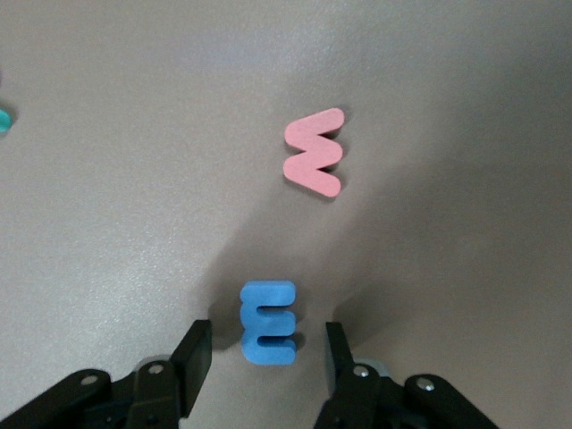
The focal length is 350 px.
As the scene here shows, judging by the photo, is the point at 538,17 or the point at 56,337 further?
the point at 56,337

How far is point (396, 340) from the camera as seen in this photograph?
0.16 meters

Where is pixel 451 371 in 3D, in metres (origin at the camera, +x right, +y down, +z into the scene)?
(0.075, 0.070, 0.158)

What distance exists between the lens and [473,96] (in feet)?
0.48

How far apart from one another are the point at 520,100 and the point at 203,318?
0.17 m

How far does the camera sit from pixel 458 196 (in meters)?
0.15

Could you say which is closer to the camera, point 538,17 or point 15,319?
point 538,17

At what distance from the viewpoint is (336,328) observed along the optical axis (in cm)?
14.9

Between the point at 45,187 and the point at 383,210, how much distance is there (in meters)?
0.15

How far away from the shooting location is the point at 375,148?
14.9 cm

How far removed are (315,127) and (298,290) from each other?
7.2cm

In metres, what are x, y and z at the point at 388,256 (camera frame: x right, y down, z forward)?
(0.044, 0.017, 0.154)

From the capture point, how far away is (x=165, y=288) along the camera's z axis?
0.16 m

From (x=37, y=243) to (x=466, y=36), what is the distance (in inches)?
8.22

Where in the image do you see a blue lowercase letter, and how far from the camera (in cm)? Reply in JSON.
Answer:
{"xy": [268, 322], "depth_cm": 15.2}

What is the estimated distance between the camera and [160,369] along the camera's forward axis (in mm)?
114

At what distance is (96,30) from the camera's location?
0.481 ft
